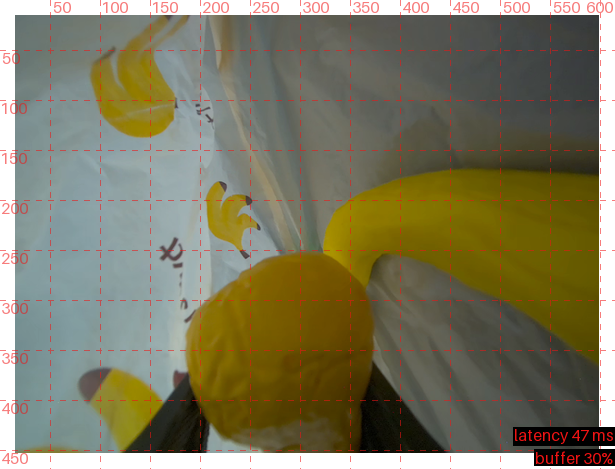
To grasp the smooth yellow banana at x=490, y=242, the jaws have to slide right.
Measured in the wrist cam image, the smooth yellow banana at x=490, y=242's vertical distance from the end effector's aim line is 0.055 m up.
